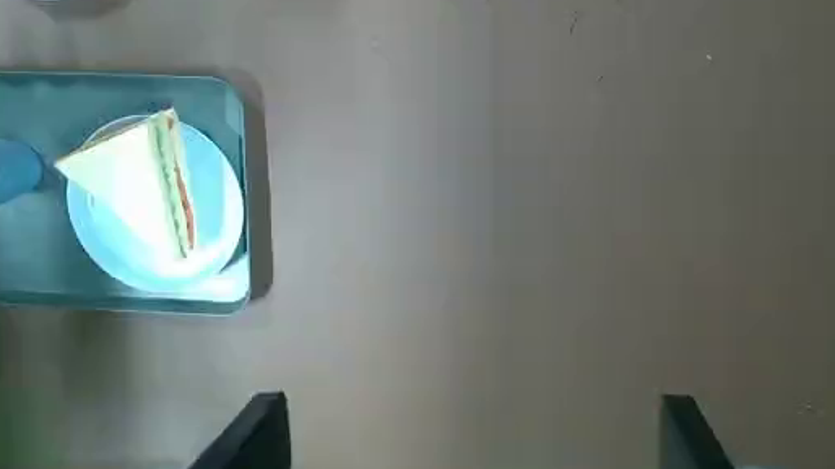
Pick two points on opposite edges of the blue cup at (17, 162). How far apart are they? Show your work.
Actual span ≈ 5.5 cm
Opposite edges: (17, 141), (17, 195)
Apparent span = 195 - 141 = 54 px
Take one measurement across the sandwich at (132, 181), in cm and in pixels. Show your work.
Actual span ≈ 13.3 cm
Opposite edges: (112, 131), (164, 257)
Apparent span = √((164 - 112)² + (257 - 131)²) = 136 px
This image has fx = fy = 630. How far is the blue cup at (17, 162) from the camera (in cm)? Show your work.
Depth = focal length × actual span / apparent span = 630 × 5.5 / 54 = 64.2 cm
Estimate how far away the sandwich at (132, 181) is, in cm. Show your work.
Depth = focal length × actual span / apparent span = 630 × 13.3 / 136 = 61.6 cm
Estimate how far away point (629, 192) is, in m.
0.62
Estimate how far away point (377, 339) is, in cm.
67.0
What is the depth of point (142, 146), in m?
0.58
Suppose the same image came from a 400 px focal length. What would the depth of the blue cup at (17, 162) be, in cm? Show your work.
Depth = focal length × actual span / apparent span = 400 × 5.5 / 54 = 40.7 cm
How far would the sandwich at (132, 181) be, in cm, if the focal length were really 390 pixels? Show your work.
Depth = focal length × actual span / apparent span = 390 × 13.3 / 136 = 38.1 cm
